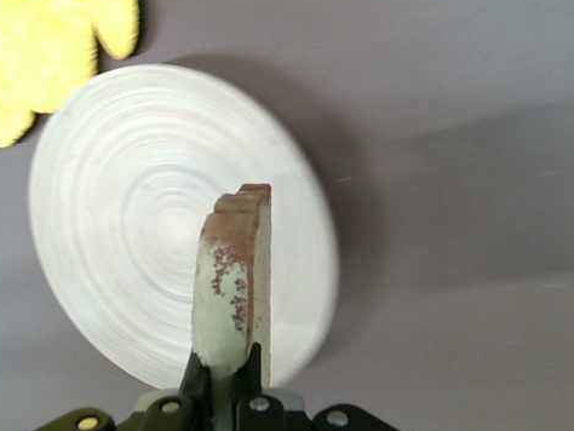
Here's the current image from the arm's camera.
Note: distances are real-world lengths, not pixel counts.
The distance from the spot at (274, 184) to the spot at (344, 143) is 6 cm.
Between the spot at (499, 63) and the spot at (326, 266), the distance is 18 cm.
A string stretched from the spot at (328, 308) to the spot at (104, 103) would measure 25 cm.
